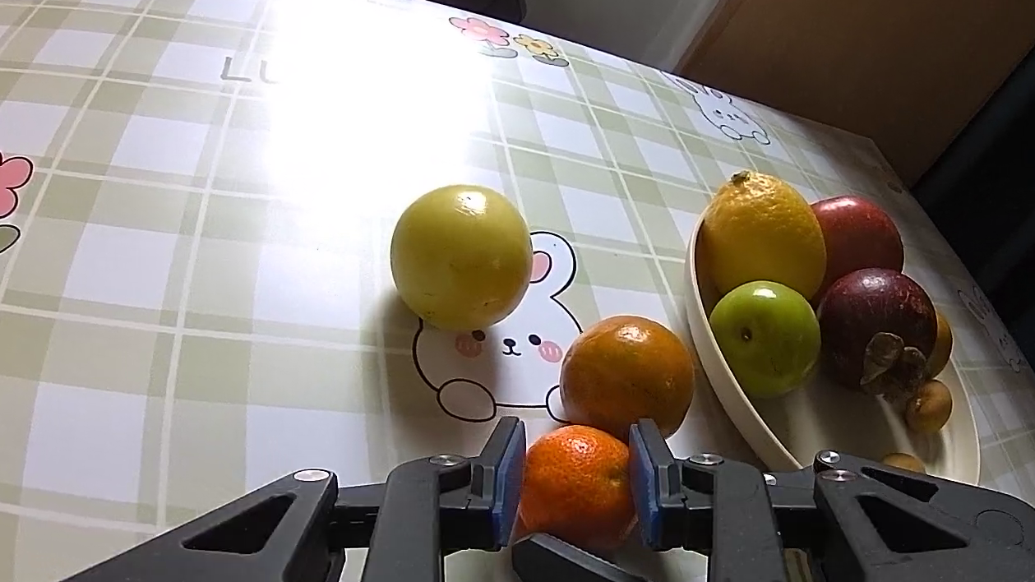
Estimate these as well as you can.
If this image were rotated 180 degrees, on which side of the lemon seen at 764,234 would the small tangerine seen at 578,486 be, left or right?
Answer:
Right
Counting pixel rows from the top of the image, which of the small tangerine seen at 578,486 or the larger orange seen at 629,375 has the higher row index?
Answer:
The small tangerine
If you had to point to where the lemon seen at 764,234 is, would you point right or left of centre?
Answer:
Right
